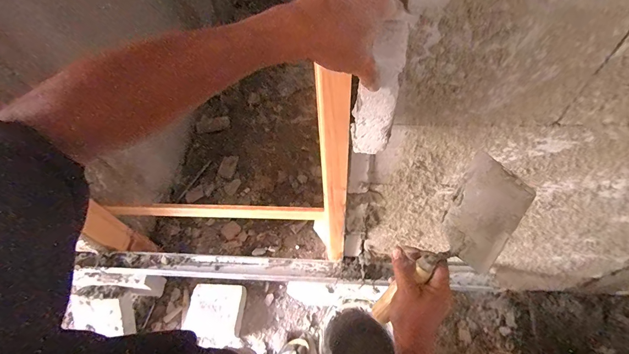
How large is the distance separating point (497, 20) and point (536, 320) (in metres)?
1.23

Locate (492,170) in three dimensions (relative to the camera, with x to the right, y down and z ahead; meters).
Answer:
(0.200, -0.007, 0.369)

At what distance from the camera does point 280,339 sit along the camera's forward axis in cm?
125.5

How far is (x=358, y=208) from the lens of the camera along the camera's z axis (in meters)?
0.80

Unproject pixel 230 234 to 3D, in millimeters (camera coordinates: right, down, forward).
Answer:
(-380, 260, 1489)

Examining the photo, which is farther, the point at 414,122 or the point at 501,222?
the point at 414,122

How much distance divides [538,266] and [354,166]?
81.6cm

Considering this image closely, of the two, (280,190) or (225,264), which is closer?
(225,264)

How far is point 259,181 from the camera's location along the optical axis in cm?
167.4

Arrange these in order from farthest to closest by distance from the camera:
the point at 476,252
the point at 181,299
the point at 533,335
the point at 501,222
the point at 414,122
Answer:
the point at 181,299 → the point at 533,335 → the point at 414,122 → the point at 476,252 → the point at 501,222

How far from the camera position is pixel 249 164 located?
5.635ft

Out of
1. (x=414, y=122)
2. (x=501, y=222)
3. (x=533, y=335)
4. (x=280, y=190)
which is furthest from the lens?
(x=280, y=190)

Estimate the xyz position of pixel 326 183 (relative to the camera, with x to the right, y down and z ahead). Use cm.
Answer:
(2.6, 1.4, 68.7)

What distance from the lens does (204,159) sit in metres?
1.70

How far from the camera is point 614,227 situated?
31.63 inches

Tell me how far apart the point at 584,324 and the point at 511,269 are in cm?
36.4

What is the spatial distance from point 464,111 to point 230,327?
1.13 meters

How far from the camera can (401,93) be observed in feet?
1.64

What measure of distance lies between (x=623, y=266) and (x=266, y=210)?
109.8 cm

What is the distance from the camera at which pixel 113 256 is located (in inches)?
43.72

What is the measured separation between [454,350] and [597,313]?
496 millimetres

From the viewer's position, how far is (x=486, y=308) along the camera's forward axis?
4.121ft
